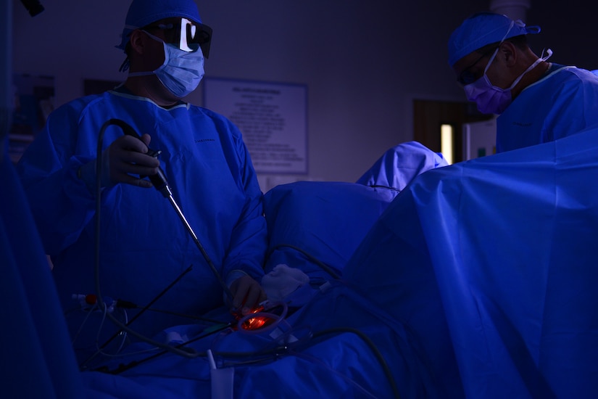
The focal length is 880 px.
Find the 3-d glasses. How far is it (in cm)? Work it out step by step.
Position in the image: (185, 34)
Edge pixels: (144, 26), (209, 41)
Apparent size = sqrt((209 - 144)^2 + (41 - 26)^2) = 67 px
Actual size ≈ 16.9 cm
Distance from the camera = focal length * actual size / apparent size = 880 * 16.9 / 67 = 222.0 cm
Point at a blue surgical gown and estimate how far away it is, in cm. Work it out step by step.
Position in the image: (143, 212)
Edge pixels: (22, 158), (261, 262)
Apparent size = sqrt((261 - 22)^2 + (262 - 158)^2) = 261 px
Actual size ≈ 60.9 cm
Distance from the camera = focal length * actual size / apparent size = 880 * 60.9 / 261 = 205.3 cm
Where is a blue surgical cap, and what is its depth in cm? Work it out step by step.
Position in the image: (483, 33)
Edge pixels: (449, 45), (538, 26)
Apparent size = sqrt((538 - 449)^2 + (45 - 26)^2) = 91 px
Actual size ≈ 26.2 cm
Distance from the camera = focal length * actual size / apparent size = 880 * 26.2 / 91 = 253.4 cm
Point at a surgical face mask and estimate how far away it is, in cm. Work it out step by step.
Position in the image: (493, 93)
Edge pixels: (475, 102), (551, 53)
Apparent size = sqrt((551 - 475)^2 + (102 - 53)^2) = 90 px
Actual size ≈ 26.5 cm
Distance from the camera = focal length * actual size / apparent size = 880 * 26.5 / 90 = 259.1 cm
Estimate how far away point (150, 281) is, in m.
2.010
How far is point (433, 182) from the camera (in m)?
1.560
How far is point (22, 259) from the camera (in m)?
1.355
